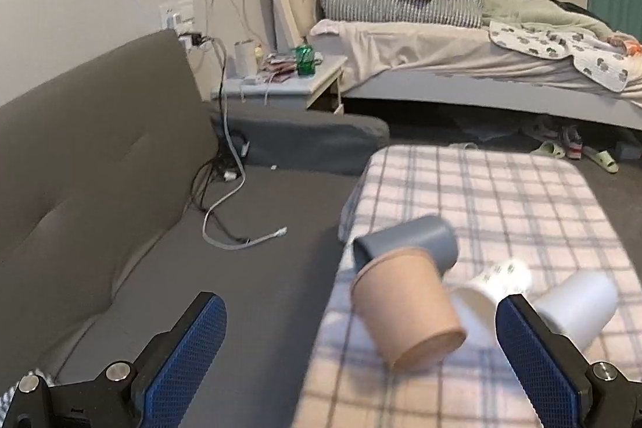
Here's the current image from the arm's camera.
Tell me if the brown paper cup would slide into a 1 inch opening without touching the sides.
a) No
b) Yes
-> a
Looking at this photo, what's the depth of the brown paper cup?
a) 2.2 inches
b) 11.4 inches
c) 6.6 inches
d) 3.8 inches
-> b
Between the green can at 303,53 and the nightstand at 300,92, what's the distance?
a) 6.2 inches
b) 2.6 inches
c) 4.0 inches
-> a
